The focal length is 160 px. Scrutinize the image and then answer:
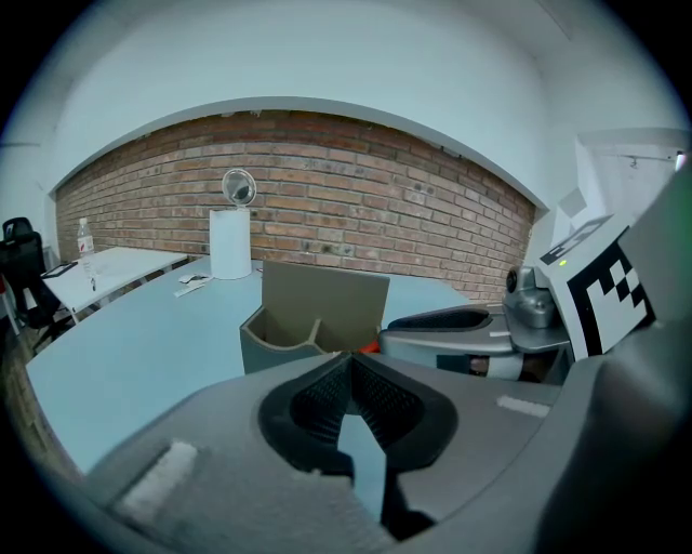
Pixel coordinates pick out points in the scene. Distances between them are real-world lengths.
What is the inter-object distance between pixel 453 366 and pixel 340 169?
0.713 metres

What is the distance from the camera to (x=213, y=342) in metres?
0.220

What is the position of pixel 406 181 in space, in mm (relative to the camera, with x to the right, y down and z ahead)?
(259, -411, 638)

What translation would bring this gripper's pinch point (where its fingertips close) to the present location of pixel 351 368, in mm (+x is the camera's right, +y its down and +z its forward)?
(-5, 9, -11)

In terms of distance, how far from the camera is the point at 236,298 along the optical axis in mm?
360

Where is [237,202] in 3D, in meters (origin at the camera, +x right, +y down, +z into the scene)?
(-0.380, -0.249, 0.477)

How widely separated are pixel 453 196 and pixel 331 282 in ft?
2.742

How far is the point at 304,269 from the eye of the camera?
18.4cm

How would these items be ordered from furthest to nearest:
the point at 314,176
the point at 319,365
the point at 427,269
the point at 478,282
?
the point at 478,282
the point at 427,269
the point at 314,176
the point at 319,365

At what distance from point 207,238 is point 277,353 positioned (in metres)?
0.767

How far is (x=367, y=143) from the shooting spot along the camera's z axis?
1.874ft

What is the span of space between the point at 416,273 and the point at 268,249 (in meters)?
0.704

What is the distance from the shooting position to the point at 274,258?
67.2 centimetres

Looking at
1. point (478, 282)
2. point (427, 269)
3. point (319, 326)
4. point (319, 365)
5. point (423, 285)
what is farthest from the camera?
point (478, 282)

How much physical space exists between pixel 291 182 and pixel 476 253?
3.347 feet

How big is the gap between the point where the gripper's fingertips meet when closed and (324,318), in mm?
89

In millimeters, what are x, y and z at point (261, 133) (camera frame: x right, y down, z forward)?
(-356, -585, 503)

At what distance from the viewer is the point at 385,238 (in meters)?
0.708

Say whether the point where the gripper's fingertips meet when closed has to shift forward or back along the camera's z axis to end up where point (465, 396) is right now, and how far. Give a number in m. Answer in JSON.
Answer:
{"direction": "back", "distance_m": 0.064}

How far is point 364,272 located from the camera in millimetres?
743

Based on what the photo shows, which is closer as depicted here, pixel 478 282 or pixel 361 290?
pixel 361 290

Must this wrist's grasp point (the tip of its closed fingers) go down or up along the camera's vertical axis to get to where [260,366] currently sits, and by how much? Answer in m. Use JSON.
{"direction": "down", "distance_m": 0.048}

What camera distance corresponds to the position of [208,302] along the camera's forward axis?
31.6cm

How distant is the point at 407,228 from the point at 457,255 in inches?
13.77

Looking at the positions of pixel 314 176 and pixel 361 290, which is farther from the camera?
pixel 314 176

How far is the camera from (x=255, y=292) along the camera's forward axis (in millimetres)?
404

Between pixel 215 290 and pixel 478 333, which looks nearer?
pixel 478 333
